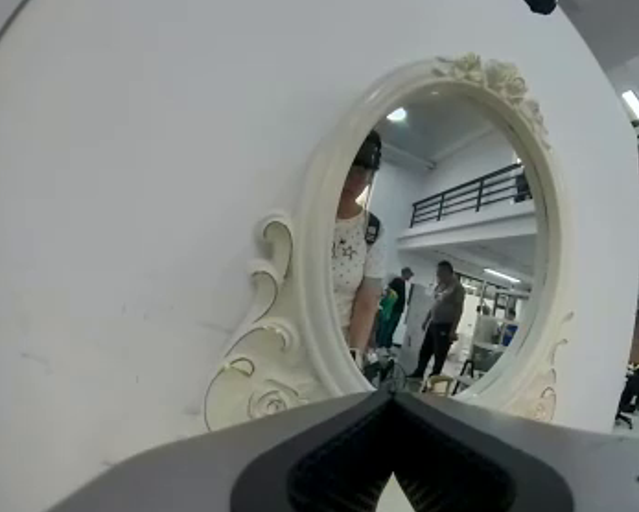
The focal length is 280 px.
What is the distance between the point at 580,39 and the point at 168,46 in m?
1.293

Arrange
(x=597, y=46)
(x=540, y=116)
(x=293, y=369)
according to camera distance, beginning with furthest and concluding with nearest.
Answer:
(x=597, y=46) > (x=540, y=116) > (x=293, y=369)

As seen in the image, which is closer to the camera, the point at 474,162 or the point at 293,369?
the point at 293,369

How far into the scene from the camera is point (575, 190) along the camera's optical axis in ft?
1.569

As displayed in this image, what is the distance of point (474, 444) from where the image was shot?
0.186 ft

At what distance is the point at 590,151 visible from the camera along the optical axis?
0.514 metres

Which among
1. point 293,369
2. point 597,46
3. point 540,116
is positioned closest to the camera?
point 293,369

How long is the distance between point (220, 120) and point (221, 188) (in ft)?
0.322

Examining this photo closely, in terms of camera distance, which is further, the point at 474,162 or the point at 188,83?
the point at 474,162

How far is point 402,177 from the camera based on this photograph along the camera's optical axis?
0.422 meters

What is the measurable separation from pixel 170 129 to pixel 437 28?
20.05 inches

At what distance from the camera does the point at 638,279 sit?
0.581m

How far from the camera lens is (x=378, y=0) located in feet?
1.338

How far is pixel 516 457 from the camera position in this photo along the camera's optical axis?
0.047 m

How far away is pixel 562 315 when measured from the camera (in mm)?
412

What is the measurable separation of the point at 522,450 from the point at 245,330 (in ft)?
1.063

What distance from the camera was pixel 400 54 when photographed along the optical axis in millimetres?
406

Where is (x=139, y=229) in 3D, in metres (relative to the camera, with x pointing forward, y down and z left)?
(0.364, -0.035, 0.245)

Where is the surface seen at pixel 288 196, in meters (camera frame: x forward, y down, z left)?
(0.375, -0.079, 0.043)

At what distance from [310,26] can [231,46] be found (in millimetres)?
130

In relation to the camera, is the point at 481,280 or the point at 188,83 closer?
the point at 188,83

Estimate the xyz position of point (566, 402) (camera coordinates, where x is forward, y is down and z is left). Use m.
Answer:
(0.440, 0.358, -0.557)

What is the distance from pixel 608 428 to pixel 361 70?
1.268 meters
